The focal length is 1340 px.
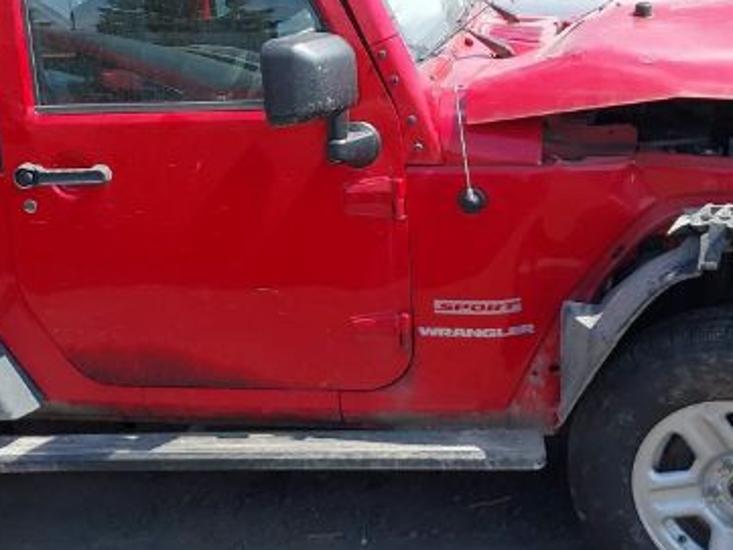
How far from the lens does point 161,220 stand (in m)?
3.54

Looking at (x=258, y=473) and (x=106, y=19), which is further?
(x=258, y=473)

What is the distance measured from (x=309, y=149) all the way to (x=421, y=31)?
22.3 inches

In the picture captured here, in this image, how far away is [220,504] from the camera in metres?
4.30

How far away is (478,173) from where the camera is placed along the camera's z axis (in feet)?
11.3

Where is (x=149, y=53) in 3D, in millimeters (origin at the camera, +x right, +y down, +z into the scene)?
(-581, -594, 3531)

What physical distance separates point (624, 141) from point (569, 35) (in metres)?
0.54

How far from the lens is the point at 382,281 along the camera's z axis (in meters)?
3.53

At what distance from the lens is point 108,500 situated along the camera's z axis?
4.36m

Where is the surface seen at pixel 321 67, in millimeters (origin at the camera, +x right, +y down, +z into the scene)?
(-106, -491, 3164)

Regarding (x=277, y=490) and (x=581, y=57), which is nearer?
(x=581, y=57)

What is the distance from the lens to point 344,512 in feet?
13.8

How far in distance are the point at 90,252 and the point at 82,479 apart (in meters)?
1.23

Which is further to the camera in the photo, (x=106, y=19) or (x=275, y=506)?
(x=275, y=506)

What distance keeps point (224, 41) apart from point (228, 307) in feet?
2.35

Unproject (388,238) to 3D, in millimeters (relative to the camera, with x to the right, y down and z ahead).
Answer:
(55, -95, 3489)

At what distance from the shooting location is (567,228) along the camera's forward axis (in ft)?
11.4

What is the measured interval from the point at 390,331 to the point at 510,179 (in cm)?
51

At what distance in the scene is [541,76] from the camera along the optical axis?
351 cm

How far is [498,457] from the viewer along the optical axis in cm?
353

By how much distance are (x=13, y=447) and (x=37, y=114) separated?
3.12 feet
